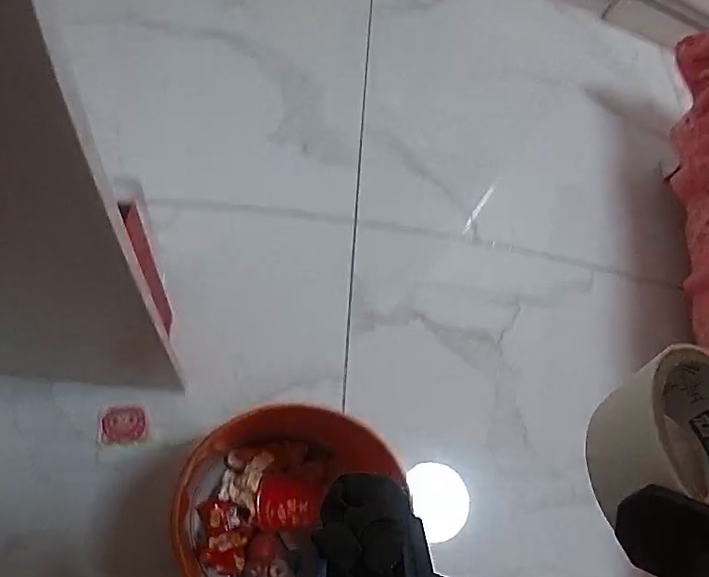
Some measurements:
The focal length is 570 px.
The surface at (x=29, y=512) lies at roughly 0.662 metres from the camera.
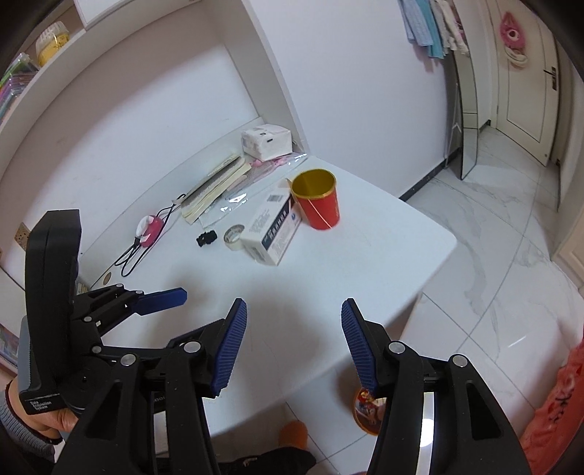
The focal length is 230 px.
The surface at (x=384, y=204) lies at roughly 0.344 metres from the camera.
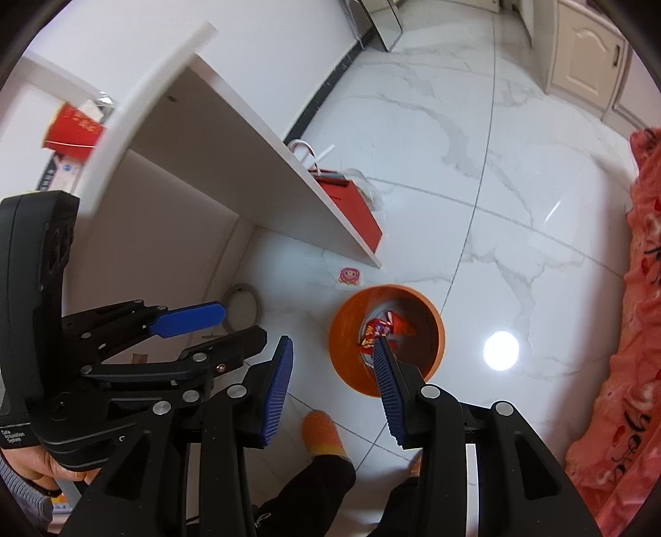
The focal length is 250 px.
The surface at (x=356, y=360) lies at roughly 0.618 metres from the camera.
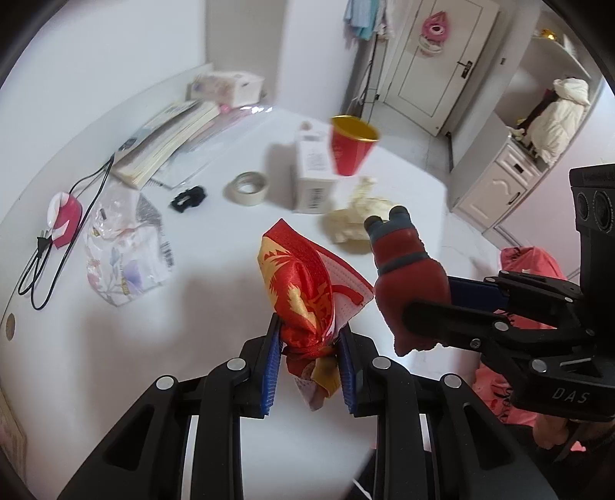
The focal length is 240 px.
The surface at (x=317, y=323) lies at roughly 0.104 metres from the camera.
